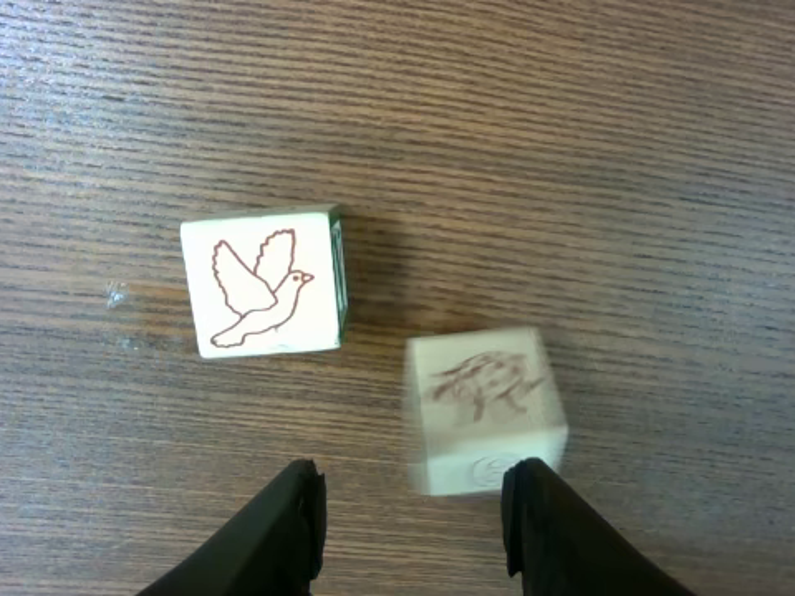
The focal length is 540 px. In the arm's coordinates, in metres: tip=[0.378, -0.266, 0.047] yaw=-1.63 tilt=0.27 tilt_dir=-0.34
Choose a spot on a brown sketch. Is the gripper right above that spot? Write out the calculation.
Brown sketch: pixel (479, 406)
Where the gripper would land: (409, 418)
Error right in the image ≈ 0.016 m
Error up in the image ≈ 0.003 m
Image right, in the arm's axes = (cos(yaw), sin(yaw)) = (cos(-1.63), sin(-1.63)) = (-0.059, -0.998)
Image up, in the arm's axes = (-sin(yaw), cos(yaw)) = (0.998, -0.059)
Move = error right * image right + error up * image up = 0.016 * (-0.059, -0.998) + 0.003 * (0.998, -0.059) = (0.002, -0.016) m
New position = tip + move = (0.378, -0.266) + (0.002, -0.016) = (0.380, -0.282) m
Distance to move = sqrt(0.002^2 + (-0.016)^2) = 0.016 m
Lined up (within 0.02 m)? 0.016 < 0.02, so yes
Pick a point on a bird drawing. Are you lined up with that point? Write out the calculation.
Bird drawing: pixel (262, 285)
Where the gripper would land: (409, 418)
Error right in the image ≈ -0.032 m
Error up in the image ≈ 0.031 m
Image right, in the arm's axes = (cos(yaw), sin(yaw)) = (cos(-1.63), sin(-1.63)) = (-0.059, -0.998)
Image up, in the arm's axes = (-sin(yaw), cos(yaw)) = (0.998, -0.059)
Move = error right * image right + error up * image up = -0.032 * (-0.059, -0.998) + 0.031 * (0.998, -0.059) = (0.033, 0.030) m
New position = tip + move = (0.378, -0.266) + (0.033, 0.030) = (0.411, -0.236) m
Distance to move = sqrt(0.033^2 + 0.030^2) = 0.045 m
Lined up (within 0.02 m)? 0.045 >= 0.02, so no
